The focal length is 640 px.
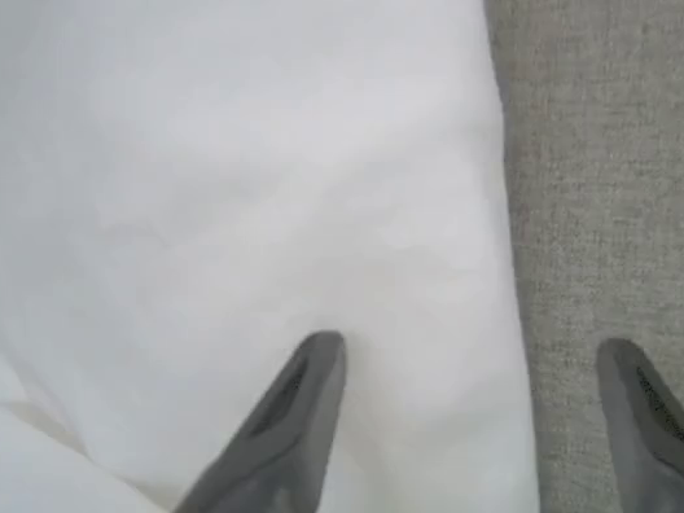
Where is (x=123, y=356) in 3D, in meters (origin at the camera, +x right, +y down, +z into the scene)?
(-0.051, 0.024, 0.160)

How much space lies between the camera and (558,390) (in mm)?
119

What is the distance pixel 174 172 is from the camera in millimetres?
149

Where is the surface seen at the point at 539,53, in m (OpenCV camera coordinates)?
(0.044, -0.045, 0.140)

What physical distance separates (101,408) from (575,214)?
0.121m

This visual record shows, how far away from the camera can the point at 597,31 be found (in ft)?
0.440

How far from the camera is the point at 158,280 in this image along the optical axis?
0.155 metres

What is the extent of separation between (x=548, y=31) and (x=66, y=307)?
0.131 metres

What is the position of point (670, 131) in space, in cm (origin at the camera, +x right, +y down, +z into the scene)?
(6.6, -2.5, 12.1)

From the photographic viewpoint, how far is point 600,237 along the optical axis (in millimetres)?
122

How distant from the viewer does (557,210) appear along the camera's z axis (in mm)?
128

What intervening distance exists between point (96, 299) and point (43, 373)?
2.6 centimetres

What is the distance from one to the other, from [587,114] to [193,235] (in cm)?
9.1

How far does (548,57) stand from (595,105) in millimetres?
17

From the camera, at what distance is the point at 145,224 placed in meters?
0.154

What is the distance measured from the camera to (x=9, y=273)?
17.1 cm

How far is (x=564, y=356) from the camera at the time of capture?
120mm
